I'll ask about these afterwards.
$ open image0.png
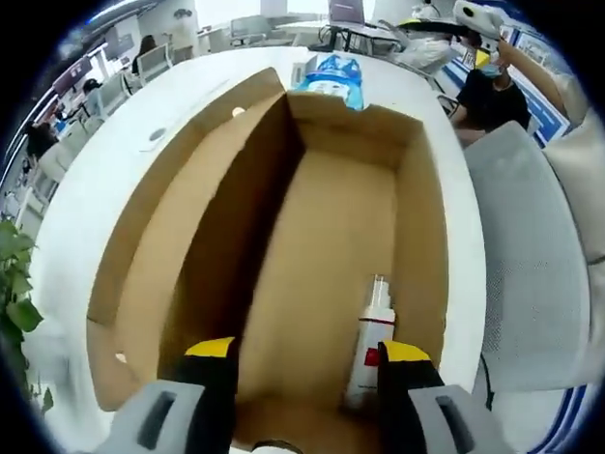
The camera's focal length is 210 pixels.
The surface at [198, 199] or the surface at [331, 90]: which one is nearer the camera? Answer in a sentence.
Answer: Of the surface at [198, 199] and the surface at [331, 90], the one in front from the camera's view is the surface at [198, 199].
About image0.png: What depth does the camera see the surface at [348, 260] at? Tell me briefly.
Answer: The depth of the surface at [348, 260] is 19.0 cm.
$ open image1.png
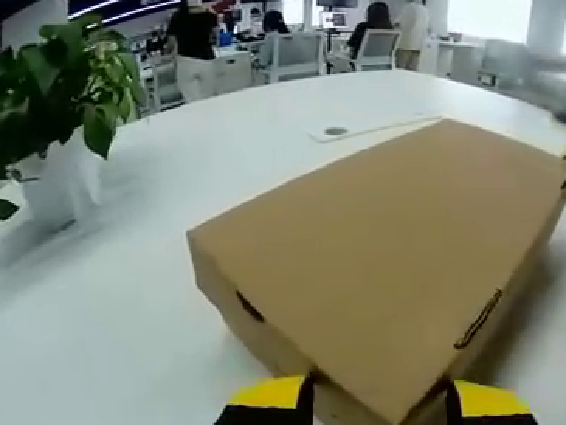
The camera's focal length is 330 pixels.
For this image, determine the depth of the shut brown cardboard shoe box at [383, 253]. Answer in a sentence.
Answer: The image puts the shut brown cardboard shoe box at [383, 253] at a depth of 13.9 cm.
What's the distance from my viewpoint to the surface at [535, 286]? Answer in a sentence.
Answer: The distance from the camera to the surface at [535, 286] is 21.3 cm.
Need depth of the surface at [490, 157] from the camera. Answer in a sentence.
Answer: Seen from the camera, the surface at [490, 157] lies at a depth of 21.7 cm.
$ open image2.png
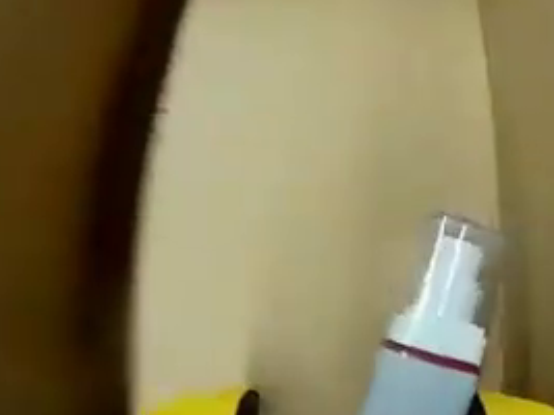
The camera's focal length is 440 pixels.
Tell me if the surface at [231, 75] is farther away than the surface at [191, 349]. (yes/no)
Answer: Yes.
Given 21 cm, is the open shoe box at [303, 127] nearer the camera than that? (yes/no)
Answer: Yes.
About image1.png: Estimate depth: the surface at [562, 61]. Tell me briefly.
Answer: The depth of the surface at [562, 61] is 271.4 cm.
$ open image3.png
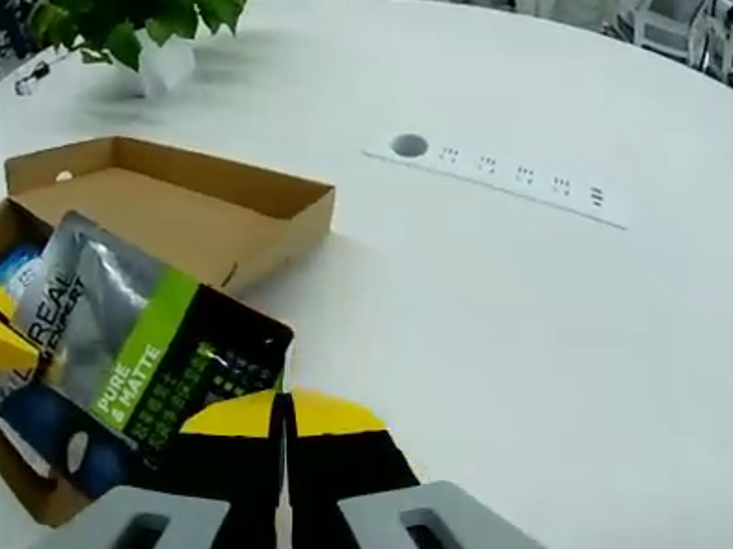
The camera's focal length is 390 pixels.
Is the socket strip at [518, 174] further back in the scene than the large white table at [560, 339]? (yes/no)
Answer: Yes.
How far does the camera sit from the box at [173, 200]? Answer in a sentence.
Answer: The range from the camera to the box at [173, 200] is 33.4 cm.
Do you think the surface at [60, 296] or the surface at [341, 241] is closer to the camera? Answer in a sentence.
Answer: Of the surface at [60, 296] and the surface at [341, 241], the shallower in depth is the surface at [60, 296].
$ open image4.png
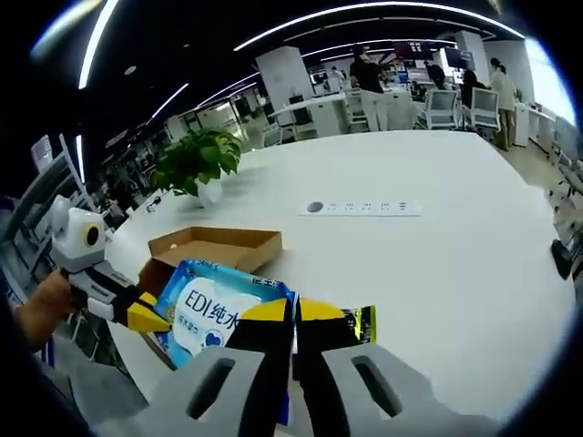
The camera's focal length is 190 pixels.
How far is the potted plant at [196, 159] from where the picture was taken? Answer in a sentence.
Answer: The potted plant at [196, 159] lies at roughly 57.1 cm from the camera.
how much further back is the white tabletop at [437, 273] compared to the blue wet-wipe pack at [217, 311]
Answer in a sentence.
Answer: Relative to the camera, the white tabletop at [437, 273] is deeper than the blue wet-wipe pack at [217, 311] by 9.2 cm.
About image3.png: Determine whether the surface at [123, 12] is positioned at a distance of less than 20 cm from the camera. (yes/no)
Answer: No.
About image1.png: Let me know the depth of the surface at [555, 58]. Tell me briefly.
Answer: The surface at [555, 58] is at a depth of 278.0 cm.
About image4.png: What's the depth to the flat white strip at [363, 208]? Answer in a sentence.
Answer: The camera is separated from the flat white strip at [363, 208] by 41.0 cm.
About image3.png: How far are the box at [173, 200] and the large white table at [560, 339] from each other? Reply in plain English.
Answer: Straight-line distance, the box at [173, 200] to the large white table at [560, 339]: 35.7 cm.
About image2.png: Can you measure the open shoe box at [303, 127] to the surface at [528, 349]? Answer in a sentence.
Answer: The real-world distance between the open shoe box at [303, 127] and the surface at [528, 349] is approximately 10.4 cm.
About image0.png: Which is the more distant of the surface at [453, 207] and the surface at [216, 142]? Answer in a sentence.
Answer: Checking the surface at [453, 207] against the surface at [216, 142], the farther from the camera turns out to be the surface at [453, 207].
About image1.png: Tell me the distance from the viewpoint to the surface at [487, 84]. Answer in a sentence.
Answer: The distance between the lens and the surface at [487, 84] is 353.1 cm.
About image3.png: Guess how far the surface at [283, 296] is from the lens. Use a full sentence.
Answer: The distance between the camera and the surface at [283, 296] comes out to 30.4 cm.
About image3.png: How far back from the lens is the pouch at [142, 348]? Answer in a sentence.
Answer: The pouch at [142, 348] appears at a camera distance of 14.2 cm.
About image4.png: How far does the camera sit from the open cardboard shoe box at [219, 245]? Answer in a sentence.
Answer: Seen from the camera, the open cardboard shoe box at [219, 245] lies at a depth of 44.3 cm.
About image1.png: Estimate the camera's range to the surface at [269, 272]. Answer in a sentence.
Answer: The surface at [269, 272] appears at a camera distance of 14.4 cm.
